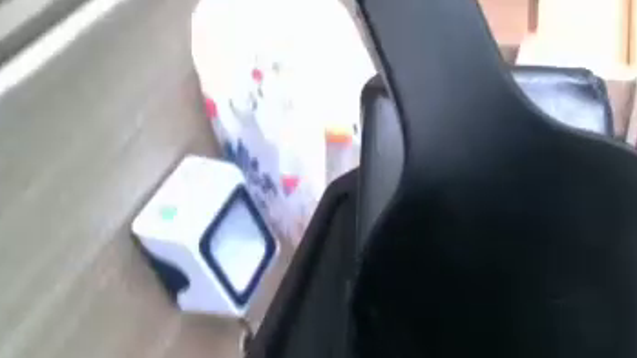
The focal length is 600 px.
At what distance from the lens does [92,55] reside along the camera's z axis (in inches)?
16.92

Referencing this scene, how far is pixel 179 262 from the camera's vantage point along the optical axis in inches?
19.26

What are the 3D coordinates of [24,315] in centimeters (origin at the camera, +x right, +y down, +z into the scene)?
(-18.1, 8.6, 39.6)

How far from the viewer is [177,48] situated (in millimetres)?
511

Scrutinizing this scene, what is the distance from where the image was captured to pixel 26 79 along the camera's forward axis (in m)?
0.385

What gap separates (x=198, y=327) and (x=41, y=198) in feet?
0.743

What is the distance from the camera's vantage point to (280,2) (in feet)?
1.662

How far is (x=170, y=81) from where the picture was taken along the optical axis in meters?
0.508

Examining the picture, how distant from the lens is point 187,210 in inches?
19.16

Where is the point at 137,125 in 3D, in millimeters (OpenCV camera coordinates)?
(-133, -39, 477)

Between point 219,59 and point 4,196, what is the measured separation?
0.219m

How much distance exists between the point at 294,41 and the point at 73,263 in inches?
9.44

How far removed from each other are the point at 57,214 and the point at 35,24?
0.118 metres

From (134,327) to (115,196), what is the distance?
11.0 cm

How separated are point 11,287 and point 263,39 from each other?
10.36 inches

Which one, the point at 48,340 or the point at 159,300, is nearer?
the point at 48,340

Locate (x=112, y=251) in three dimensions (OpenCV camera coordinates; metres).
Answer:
(-0.149, 0.055, 0.464)

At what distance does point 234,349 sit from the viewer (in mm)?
642

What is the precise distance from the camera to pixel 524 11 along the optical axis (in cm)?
89.9
